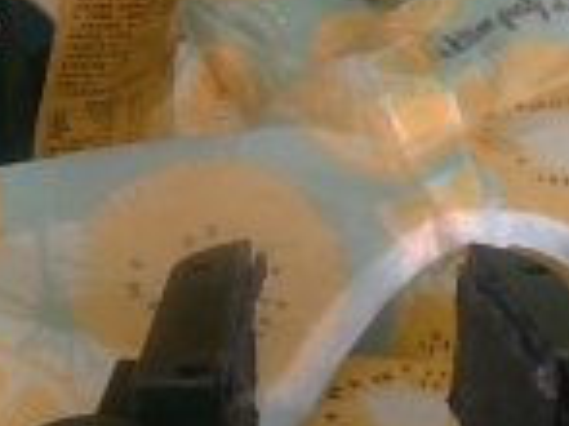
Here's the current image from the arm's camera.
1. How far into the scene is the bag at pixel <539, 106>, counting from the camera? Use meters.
0.175 m.
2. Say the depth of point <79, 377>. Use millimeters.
132 mm.
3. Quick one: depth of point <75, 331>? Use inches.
5.4 in.
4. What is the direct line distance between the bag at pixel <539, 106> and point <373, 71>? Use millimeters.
35 mm.
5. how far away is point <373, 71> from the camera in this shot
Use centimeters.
17.4 cm.
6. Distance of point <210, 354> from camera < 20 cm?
Yep.
